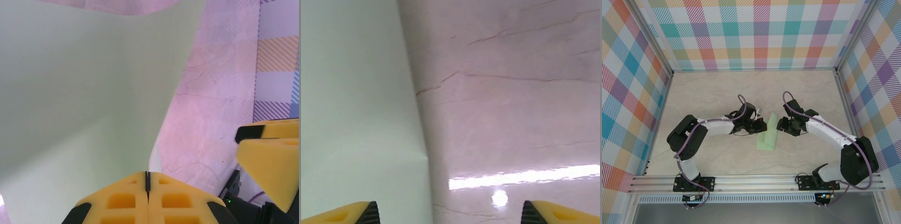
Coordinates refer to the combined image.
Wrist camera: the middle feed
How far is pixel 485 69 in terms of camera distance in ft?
0.49

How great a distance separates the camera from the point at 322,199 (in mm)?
156

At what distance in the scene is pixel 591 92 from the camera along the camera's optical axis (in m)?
0.14

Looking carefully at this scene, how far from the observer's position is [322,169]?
5.96 inches

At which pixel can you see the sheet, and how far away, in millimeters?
(320, 72), 133 millimeters

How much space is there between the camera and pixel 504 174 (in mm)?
162

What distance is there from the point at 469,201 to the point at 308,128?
9.6 centimetres

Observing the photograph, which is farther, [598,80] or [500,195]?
[500,195]

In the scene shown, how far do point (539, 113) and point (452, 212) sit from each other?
0.08 metres

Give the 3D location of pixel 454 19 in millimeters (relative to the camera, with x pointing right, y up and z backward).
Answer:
(2, 46, -146)

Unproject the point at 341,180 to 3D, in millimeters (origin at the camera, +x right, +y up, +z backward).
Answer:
(-58, -37, -159)

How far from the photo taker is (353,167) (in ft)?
0.52

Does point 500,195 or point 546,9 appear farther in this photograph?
point 500,195

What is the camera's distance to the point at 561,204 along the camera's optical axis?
157 mm

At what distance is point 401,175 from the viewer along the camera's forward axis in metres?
0.17

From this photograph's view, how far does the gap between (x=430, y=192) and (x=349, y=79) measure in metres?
0.08
